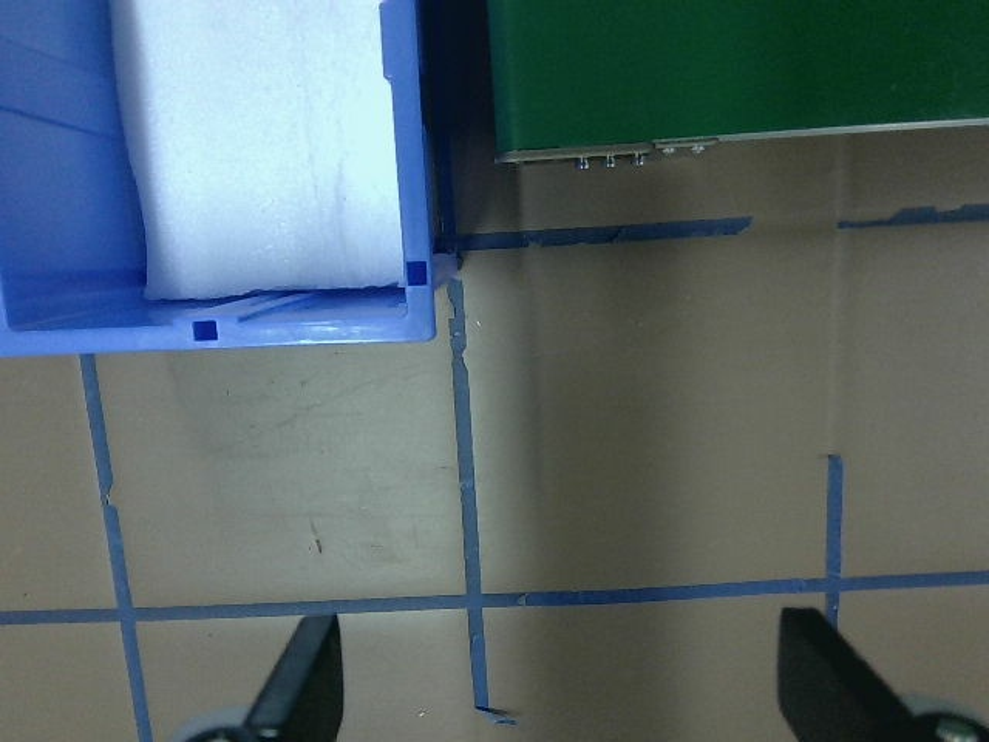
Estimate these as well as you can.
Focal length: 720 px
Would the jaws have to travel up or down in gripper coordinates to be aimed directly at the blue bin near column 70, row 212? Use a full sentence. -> In gripper coordinates, pointing straight at the blue bin near column 70, row 212 requires the gripper to move up.
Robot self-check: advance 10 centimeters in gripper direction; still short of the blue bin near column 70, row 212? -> Yes.
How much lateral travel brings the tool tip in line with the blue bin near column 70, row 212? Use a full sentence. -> The arm's lateral step to align the jaws with the blue bin near column 70, row 212 is 23.1 centimeters left.
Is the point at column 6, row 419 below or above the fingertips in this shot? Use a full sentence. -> The point at column 6, row 419 appears above the fingertips in the shot.
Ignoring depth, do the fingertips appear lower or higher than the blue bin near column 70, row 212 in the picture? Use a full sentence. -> In the picture, the fingertips appear lower than the blue bin near column 70, row 212.
